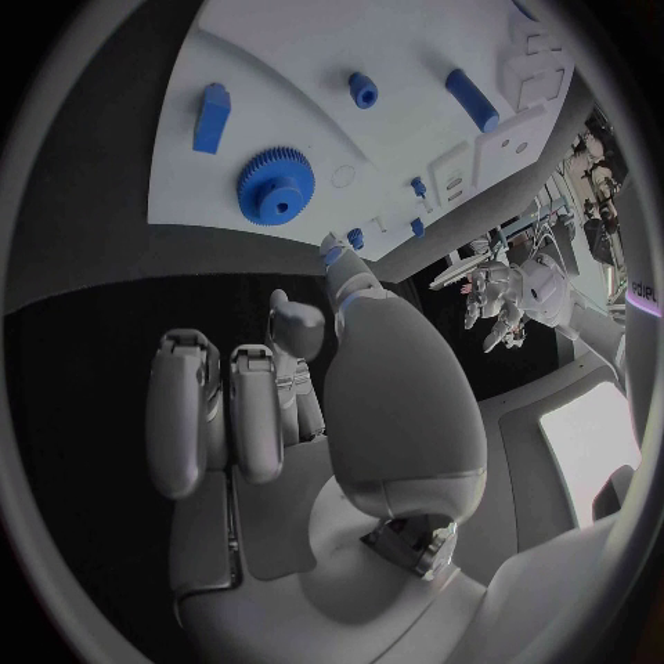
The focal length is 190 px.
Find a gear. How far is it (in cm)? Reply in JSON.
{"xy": [275, 187], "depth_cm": 10.6}
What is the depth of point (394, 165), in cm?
14.7
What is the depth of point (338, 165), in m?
0.130
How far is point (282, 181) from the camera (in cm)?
10.8
